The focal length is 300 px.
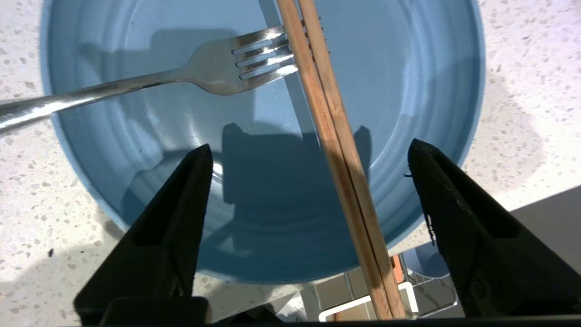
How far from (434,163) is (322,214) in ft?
0.25

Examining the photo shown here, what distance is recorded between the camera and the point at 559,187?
198mm

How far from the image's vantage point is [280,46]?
16.0 centimetres

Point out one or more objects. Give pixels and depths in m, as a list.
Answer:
- fork (213, 70): 0.158 m
- chopsticks (336, 141): 0.127 m

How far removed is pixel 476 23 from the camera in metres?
0.14

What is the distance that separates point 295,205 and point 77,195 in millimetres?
123

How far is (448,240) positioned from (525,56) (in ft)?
0.56

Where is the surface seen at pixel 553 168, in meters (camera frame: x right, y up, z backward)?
(0.181, -0.001, -0.198)

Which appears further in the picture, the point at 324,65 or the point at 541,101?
the point at 541,101

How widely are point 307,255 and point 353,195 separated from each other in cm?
5.0

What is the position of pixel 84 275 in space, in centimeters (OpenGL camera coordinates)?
(-11.7, -6.3, -17.1)

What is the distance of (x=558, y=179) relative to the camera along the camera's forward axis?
0.650 ft

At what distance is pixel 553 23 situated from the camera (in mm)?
190

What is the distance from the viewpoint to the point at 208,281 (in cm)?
17.4

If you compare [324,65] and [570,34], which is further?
[570,34]

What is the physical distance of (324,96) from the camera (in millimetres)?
129

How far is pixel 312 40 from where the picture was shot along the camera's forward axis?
0.13 m
